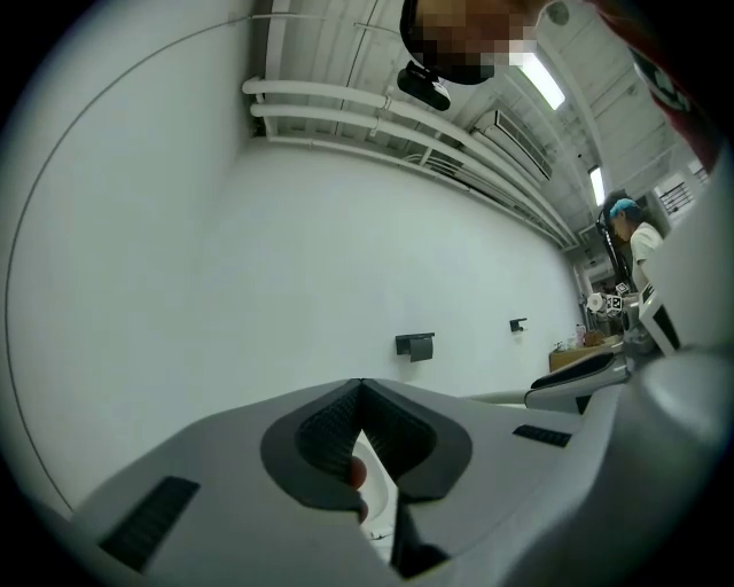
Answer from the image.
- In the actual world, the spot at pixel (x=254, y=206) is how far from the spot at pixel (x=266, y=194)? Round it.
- About 5 inches
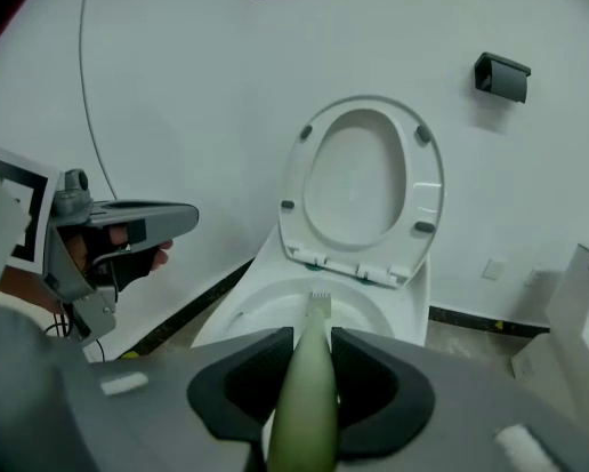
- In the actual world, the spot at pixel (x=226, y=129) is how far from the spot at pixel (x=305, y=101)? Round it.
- About 16 inches
